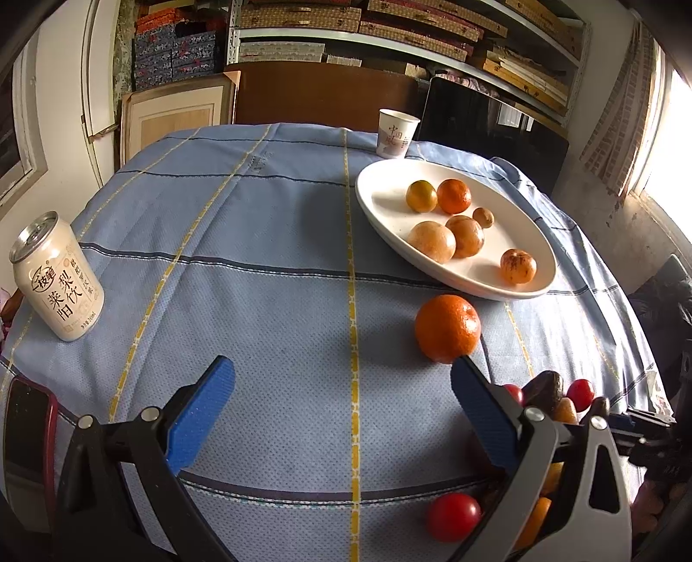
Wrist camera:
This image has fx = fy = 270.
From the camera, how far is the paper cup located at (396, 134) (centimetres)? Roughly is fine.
The paper cup located at (396, 134) lies at roughly 40 cm from the camera.
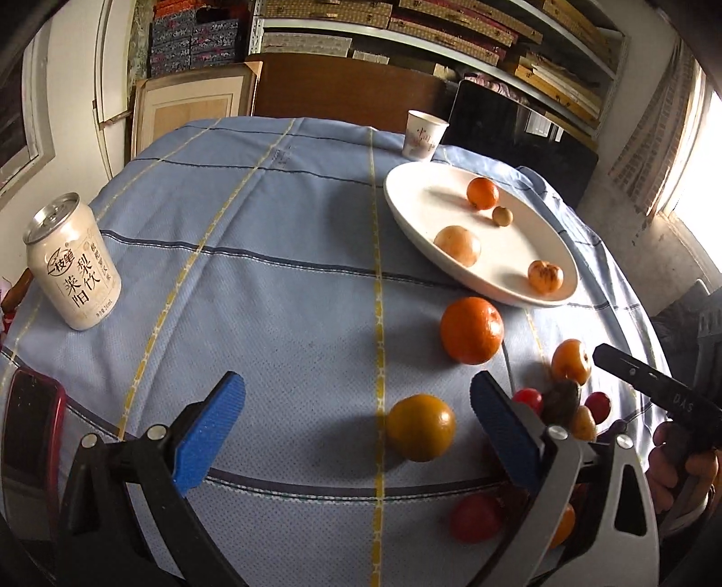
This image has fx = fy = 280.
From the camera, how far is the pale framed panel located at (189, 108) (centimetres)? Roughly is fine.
The pale framed panel located at (189, 108) lies at roughly 86 cm from the camera.
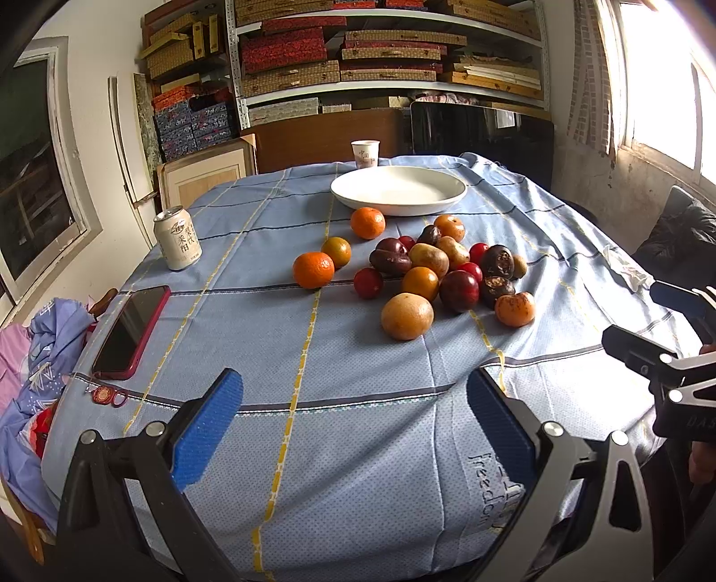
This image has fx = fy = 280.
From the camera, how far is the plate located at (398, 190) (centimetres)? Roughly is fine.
The plate located at (398, 190) lies at roughly 54 cm from the camera.
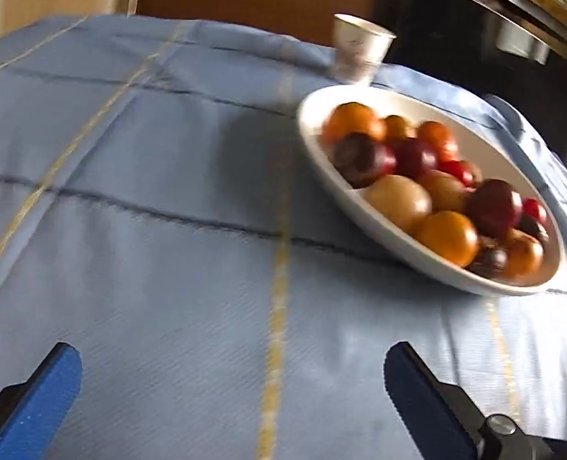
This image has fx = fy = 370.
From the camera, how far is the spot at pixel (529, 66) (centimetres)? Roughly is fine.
The spot at pixel (529, 66) lies at roughly 112 cm from the camera.
